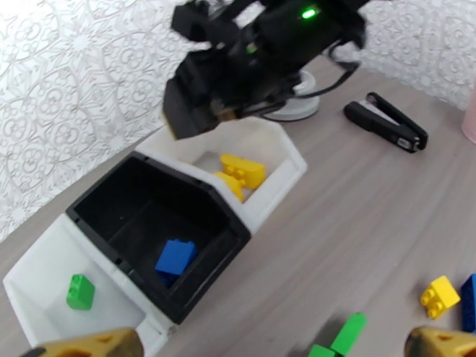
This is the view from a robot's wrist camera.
Operator: From the camera's angle, does the small green brick located at (81,290) head right if it's pushed away from the yellow lego located at (440,297)?
Robot: No.
Operator: Of the small green brick located at (81,290) and the yellow lego located at (440,297), how many sit further right in the photo than the yellow lego located at (440,297): none or one?
Robot: None.
